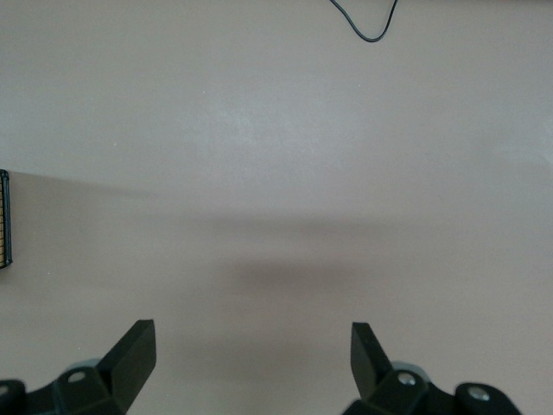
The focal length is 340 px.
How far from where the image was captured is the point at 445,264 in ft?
1.828

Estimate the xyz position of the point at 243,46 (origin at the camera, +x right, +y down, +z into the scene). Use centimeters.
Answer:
(-5.5, -25.1, 51.4)

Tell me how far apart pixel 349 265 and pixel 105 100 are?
473 mm

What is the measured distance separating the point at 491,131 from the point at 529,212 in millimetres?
149

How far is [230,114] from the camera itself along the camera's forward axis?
20.69 inches

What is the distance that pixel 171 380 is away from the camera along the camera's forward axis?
0.580 m

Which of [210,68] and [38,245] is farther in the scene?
[38,245]

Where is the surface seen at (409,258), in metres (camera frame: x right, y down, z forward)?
(0.219, 0.082, 0.556)

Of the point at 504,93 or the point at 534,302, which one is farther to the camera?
the point at 534,302

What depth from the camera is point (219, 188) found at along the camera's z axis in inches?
21.23

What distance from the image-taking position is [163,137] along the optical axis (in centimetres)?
53.0

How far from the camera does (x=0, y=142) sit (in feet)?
1.739

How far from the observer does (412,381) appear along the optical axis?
10.2 cm

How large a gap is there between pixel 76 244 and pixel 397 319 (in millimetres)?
555

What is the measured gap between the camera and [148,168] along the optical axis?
535 mm

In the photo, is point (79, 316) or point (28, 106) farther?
point (79, 316)

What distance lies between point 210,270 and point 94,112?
12.27 inches

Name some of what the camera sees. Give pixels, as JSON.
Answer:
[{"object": "black cable", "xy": [372, 40]}]
